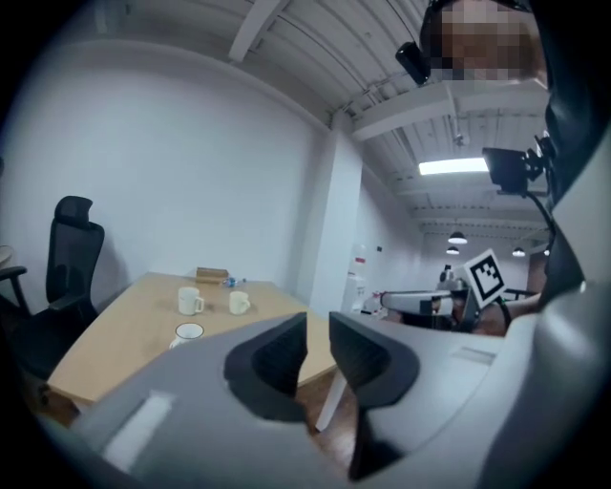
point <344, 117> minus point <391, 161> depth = -81 cm.
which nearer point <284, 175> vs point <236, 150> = Point <236, 150>.
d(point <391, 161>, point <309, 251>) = 234 cm.
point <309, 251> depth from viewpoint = 139 cm.
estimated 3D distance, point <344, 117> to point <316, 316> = 209 cm.
